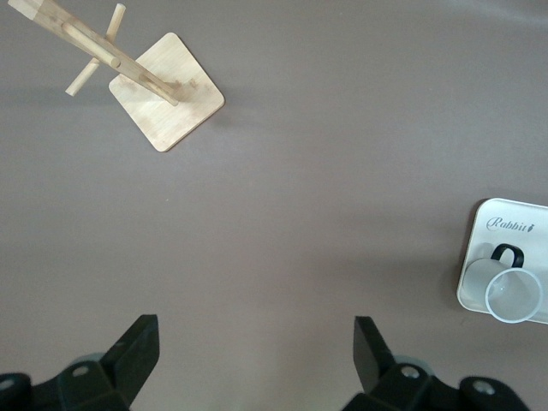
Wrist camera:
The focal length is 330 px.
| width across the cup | 3.9 inches. |
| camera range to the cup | 24.0 inches. |
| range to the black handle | 22.2 inches. |
